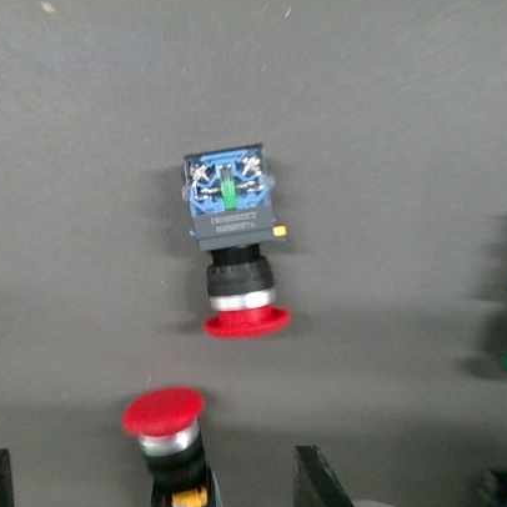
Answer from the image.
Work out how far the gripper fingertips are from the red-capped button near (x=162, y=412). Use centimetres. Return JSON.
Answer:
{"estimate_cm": 6}
